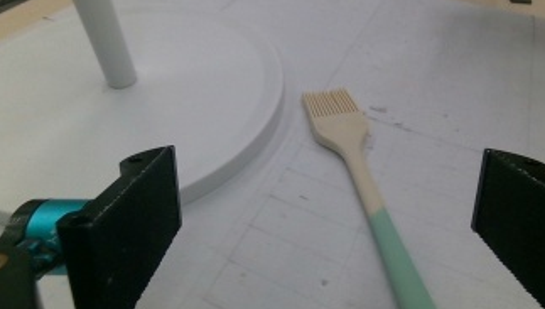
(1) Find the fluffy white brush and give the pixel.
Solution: The camera can't see the fluffy white brush from here.
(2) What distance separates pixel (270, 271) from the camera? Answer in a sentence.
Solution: The camera's distance to pixel (270, 271) comes out to 16 cm.
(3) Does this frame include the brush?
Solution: yes
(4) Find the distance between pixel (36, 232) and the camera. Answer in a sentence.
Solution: In camera coordinates, pixel (36, 232) has a depth of 8 cm.
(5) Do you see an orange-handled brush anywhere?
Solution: no
